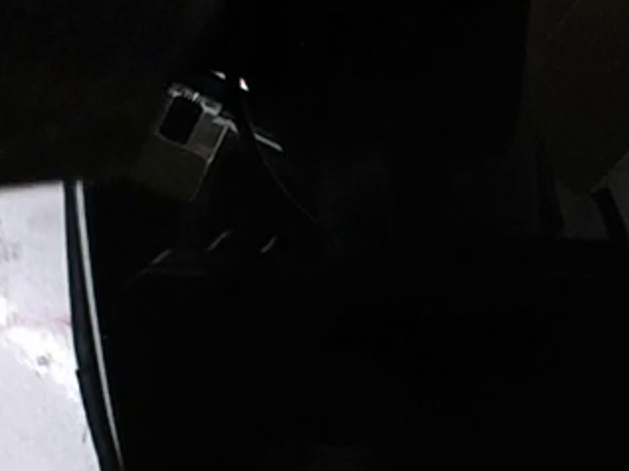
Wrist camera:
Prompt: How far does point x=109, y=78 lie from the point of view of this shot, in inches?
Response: Point x=109, y=78 appears at a camera distance of 1.4 inches.

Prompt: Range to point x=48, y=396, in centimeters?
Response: Looking through the camera, point x=48, y=396 is about 13.7 centimeters away.

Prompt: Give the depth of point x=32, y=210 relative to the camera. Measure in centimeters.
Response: The camera sees point x=32, y=210 at a depth of 13.7 centimeters.

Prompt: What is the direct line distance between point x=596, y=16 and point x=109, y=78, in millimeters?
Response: The distance separating point x=596, y=16 and point x=109, y=78 is roughly 113 millimeters.

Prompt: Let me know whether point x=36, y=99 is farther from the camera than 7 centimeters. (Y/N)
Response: N.

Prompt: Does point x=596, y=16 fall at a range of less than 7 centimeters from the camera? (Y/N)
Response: N.

